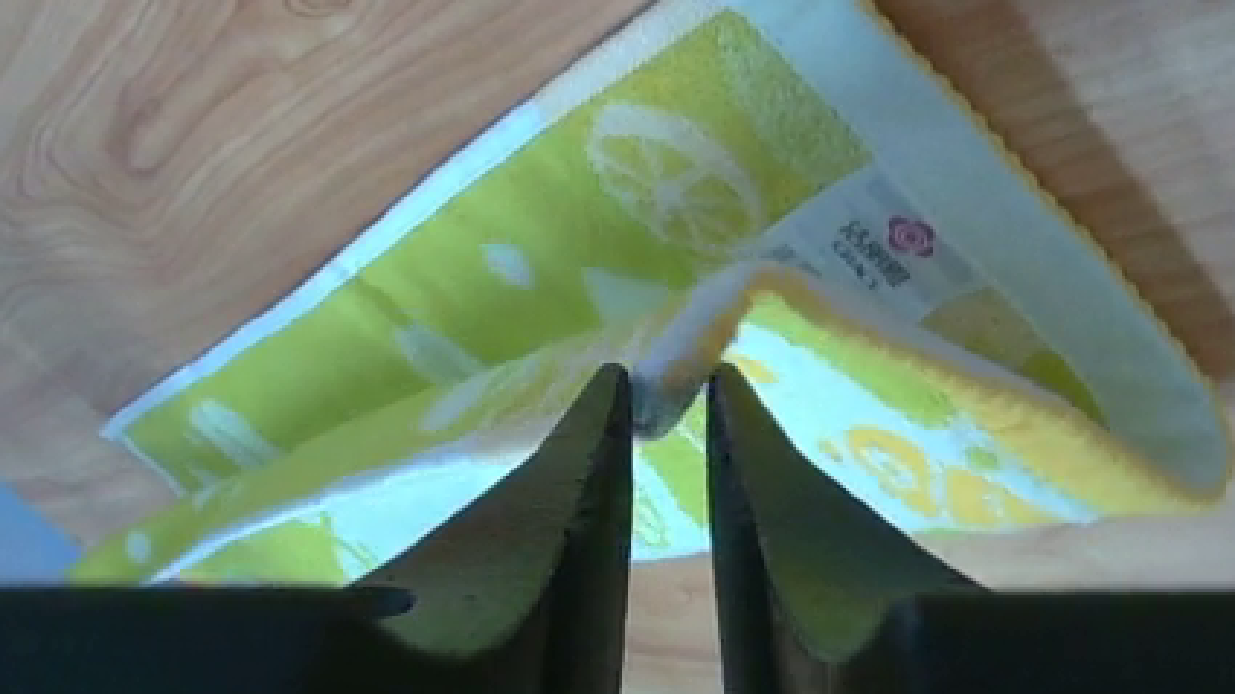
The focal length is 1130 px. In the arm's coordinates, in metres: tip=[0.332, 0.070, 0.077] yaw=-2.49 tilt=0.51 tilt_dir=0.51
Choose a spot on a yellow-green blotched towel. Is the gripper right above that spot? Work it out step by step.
Yellow-green blotched towel: pixel (754, 187)
Spot straight below the gripper: (709, 337)
Gap right in the picture ≈ -0.017 m (as if seen from straight overhead; perspective puts the point's pixel right of the landing spot)
Gap up in the picture ≈ -0.020 m (as if seen from straight overhead; perspective puts the point's pixel above the landing spot)
Picture right, in the arm's axes = (cos(yaw), sin(yaw)) = (cos(-2.49), sin(-2.49)) = (-0.795, -0.606)
Picture up, in the arm's axes = (-sin(yaw), cos(yaw)) = (0.606, -0.795)
Move = gap right * picture right + gap up * picture up = -0.017 * (-0.795, -0.606) + (-0.020) * (0.606, -0.795) = (0.001, 0.026) m
New position = tip + move = (0.332, 0.070) + (0.001, 0.026) = (0.333, 0.096) m
Length of the move = sqrt(0.001^2 + 0.026^2) = 0.026 m
Lined up (within 0.02 m)? 0.026 >= 0.02, so no
